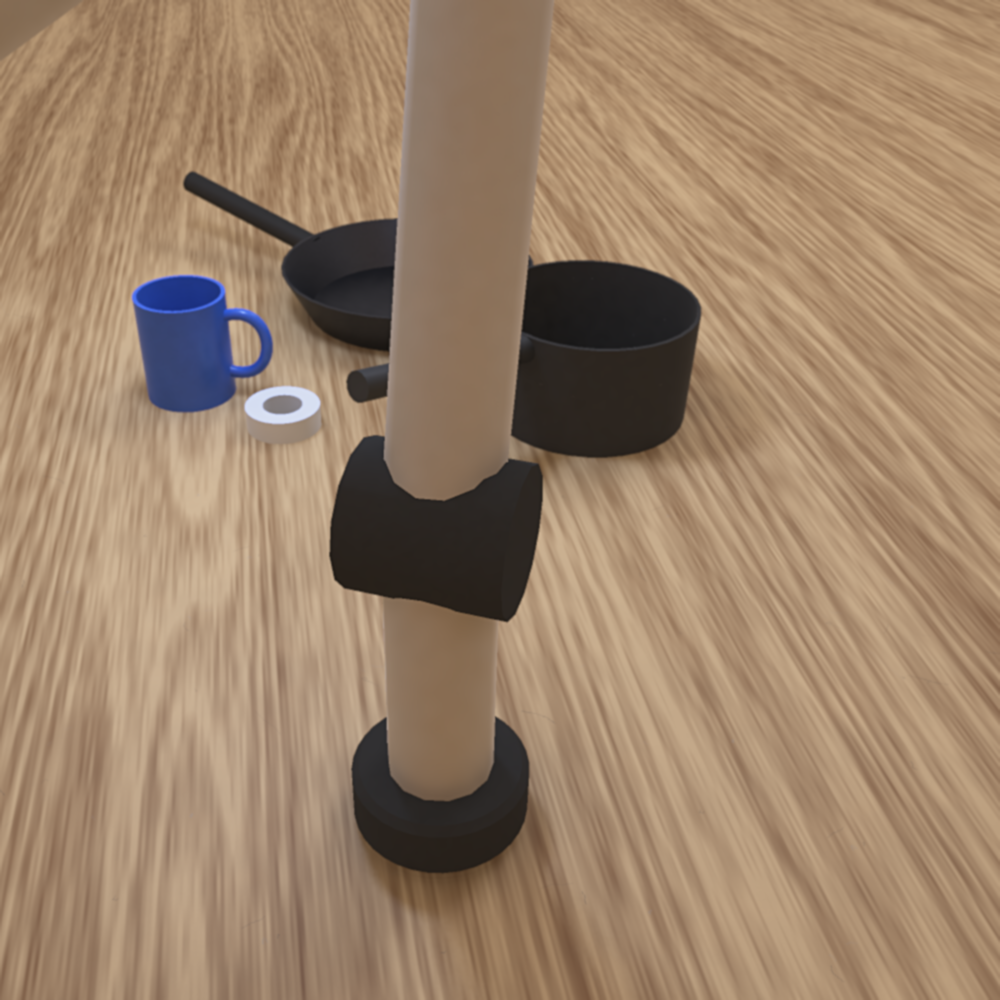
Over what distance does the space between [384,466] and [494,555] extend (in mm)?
62

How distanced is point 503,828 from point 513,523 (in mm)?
185

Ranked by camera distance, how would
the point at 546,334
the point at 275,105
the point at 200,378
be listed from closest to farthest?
the point at 200,378
the point at 546,334
the point at 275,105

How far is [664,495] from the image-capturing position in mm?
858

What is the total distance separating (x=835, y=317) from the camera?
112.3 centimetres

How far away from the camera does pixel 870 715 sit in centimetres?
67.4

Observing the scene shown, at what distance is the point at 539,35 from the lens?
41.8 centimetres

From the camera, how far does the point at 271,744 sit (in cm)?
64.2

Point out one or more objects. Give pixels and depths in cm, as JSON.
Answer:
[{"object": "pot", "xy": [590, 382], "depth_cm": 85.9}]

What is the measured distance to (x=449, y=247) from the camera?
0.435 meters

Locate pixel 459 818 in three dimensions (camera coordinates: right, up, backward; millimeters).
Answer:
(-20, -156, -559)

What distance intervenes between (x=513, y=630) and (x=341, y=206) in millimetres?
766

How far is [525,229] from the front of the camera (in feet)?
1.469

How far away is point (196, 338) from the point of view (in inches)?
35.64

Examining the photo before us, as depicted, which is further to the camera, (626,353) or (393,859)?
(626,353)

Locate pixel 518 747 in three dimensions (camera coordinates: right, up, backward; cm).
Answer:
(1.0, -12.9, -59.8)

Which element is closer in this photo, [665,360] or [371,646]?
[371,646]

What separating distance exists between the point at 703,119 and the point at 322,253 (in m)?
0.767
